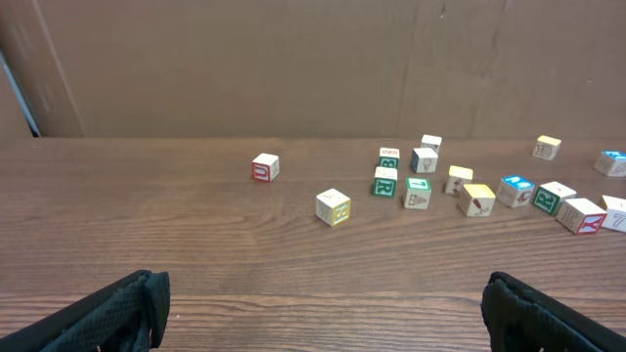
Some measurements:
Operator: Where along the depth axis is the Y-printed cube at pixel x=334, y=203, counting from the camera?
Robot: 0.378 meters
Operator: For the Y-printed cube at pixel x=334, y=203, is its width over 0.02 meters? Yes or no?
Robot: yes
Operator: depth from camera for the green-faced cube at pixel x=553, y=194
Robot: 0.402 meters
Operator: Judging from the image, how far is the green-faced cube at pixel x=553, y=194 from the Y-printed cube at pixel x=334, y=203?
Robot: 0.283 meters
